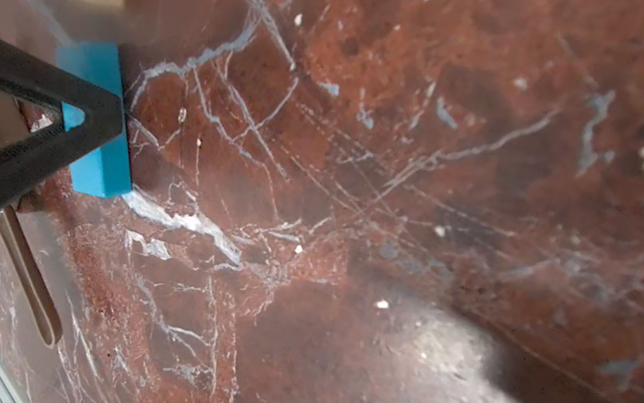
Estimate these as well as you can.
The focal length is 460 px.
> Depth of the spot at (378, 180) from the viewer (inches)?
4.9 inches
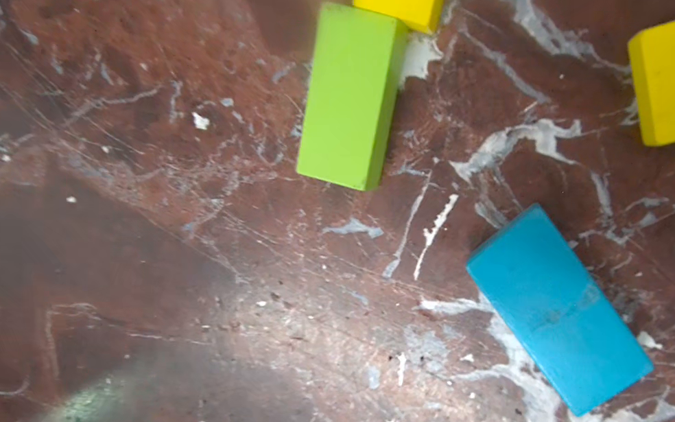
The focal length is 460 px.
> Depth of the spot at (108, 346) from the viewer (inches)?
8.5 inches
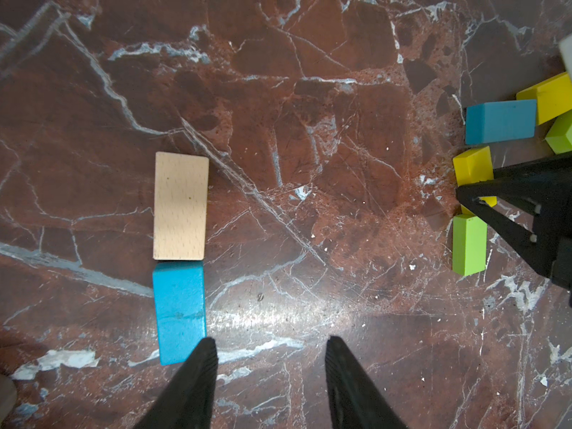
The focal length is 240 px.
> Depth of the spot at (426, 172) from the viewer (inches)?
8.3 inches
